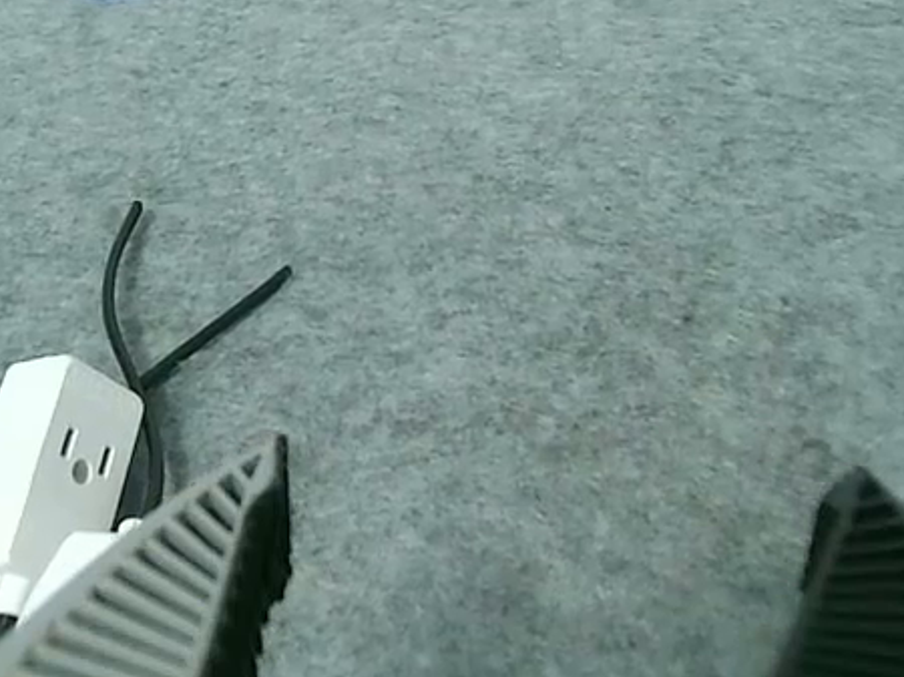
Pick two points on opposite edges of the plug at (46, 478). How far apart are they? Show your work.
Physical size ~ 5.7 cm
Opposite edges: (2, 613), (85, 363)
Size in the image = sqrt((85 - 2)**2 + (613 - 363)**2) = 263 px
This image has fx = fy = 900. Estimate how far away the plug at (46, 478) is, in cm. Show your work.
Distance from the camera = focal length * physical size / size in the image = 900 * 5.7 / 263 = 19.5 cm
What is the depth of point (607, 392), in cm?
24.9
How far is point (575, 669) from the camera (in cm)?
19.9
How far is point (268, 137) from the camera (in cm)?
33.3
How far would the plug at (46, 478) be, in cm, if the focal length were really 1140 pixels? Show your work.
Distance from the camera = focal length * physical size / size in the image = 1140 * 5.7 / 263 = 24.7 cm
